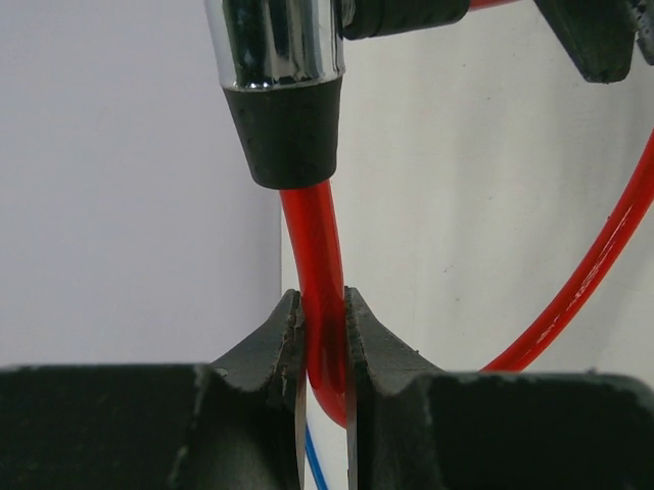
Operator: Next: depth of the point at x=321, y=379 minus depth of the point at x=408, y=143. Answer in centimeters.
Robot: -25.5 centimetres
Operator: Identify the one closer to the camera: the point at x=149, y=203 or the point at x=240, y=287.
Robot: the point at x=149, y=203
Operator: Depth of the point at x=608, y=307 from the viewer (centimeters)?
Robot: 25.3 centimetres
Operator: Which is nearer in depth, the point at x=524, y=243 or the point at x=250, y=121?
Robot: the point at x=250, y=121
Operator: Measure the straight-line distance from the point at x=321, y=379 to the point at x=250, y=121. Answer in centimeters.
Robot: 7.8 centimetres
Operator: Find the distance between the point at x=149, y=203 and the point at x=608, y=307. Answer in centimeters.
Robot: 49.0 centimetres
